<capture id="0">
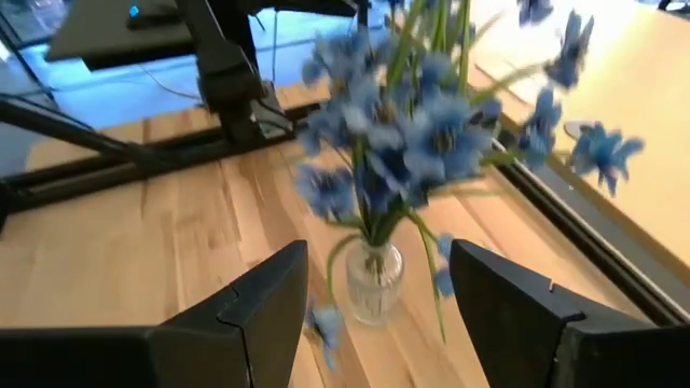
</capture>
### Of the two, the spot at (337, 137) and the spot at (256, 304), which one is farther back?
the spot at (337, 137)

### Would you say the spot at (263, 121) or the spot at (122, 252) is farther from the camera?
the spot at (263, 121)

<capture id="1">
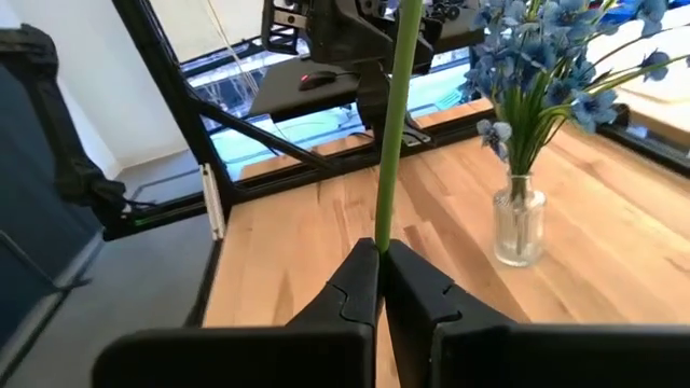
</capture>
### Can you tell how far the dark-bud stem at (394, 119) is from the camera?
9.6 cm

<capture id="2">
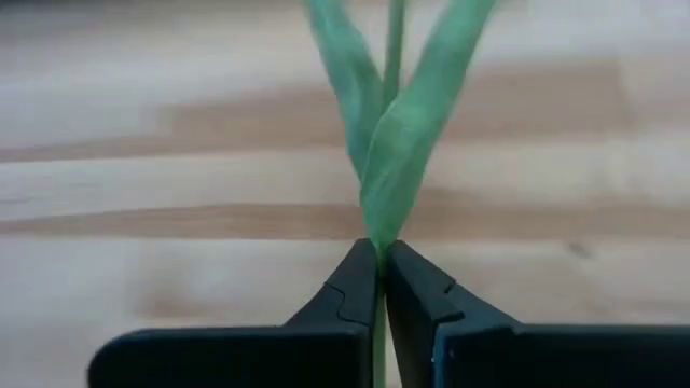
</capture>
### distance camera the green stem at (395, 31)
16.1 cm

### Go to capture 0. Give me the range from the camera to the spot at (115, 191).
55.4 cm

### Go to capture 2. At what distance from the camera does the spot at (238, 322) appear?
16.5 cm

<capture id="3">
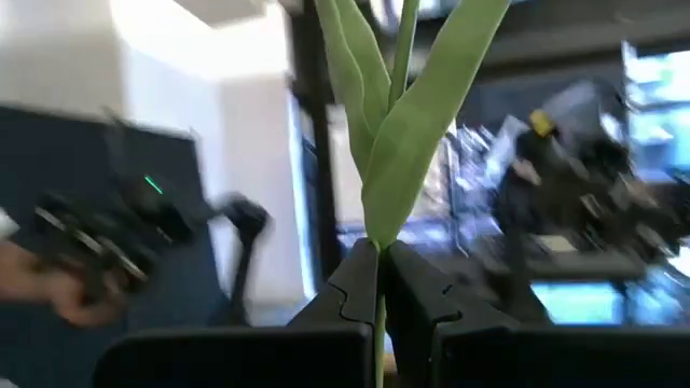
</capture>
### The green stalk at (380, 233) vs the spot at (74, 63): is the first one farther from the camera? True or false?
false

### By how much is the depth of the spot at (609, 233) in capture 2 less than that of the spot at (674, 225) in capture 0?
34.6 cm

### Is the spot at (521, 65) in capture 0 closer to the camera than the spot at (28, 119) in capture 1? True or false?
true

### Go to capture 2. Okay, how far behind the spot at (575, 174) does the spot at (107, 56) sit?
4.8 cm

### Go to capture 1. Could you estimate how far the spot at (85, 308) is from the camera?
196.3 cm

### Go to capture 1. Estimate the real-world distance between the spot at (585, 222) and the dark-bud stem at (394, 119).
50.0 cm

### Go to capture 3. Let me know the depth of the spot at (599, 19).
344.7 cm

